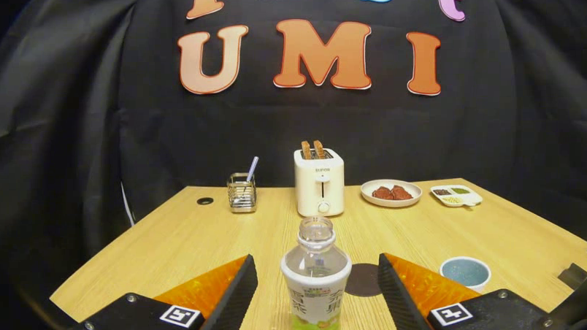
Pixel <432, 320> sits 6.0 cm from the camera.
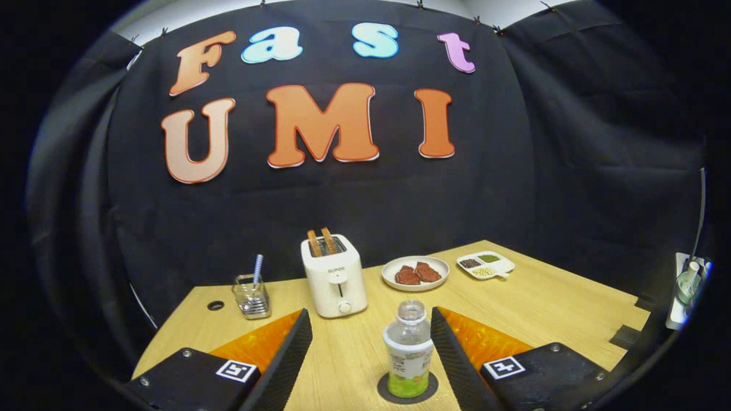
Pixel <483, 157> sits 91.7 cm from the camera.
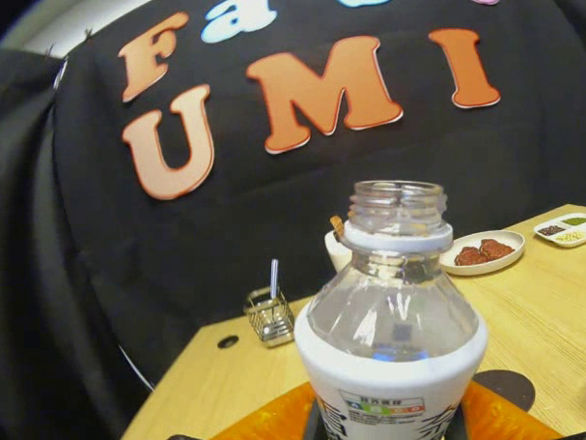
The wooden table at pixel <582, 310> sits 27.6 cm from the camera.
